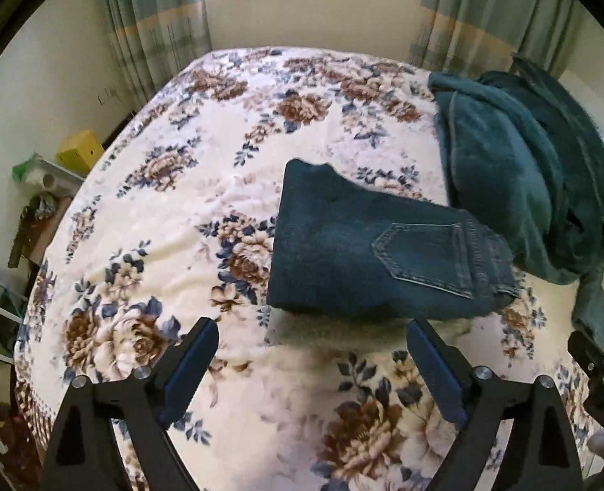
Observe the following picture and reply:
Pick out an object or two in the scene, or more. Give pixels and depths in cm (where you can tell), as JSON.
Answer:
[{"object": "floral bedspread", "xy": [177, 199], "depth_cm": 45.4}, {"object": "yellow box", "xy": [80, 152]}]

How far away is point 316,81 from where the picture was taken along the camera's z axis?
671 mm

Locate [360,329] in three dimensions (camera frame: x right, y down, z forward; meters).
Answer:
(0.082, 0.119, 0.335)

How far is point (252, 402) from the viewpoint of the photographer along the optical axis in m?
0.297

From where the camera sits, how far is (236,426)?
278 mm

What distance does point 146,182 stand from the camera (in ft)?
1.580

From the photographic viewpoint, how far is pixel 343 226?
10.76 inches

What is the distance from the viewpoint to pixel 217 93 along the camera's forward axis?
0.655 metres

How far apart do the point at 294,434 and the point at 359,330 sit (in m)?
0.180

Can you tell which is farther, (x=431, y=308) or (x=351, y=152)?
(x=351, y=152)

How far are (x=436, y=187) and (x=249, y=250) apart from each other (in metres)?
0.411

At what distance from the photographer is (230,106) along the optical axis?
61.4cm

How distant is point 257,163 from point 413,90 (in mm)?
585

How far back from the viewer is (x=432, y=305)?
0.228m

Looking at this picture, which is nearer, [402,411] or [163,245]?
[402,411]

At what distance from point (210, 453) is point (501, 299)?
1.412 feet

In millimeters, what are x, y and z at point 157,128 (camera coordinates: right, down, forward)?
(-417, -334, 580)

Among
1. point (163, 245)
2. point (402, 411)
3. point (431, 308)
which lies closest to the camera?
point (431, 308)
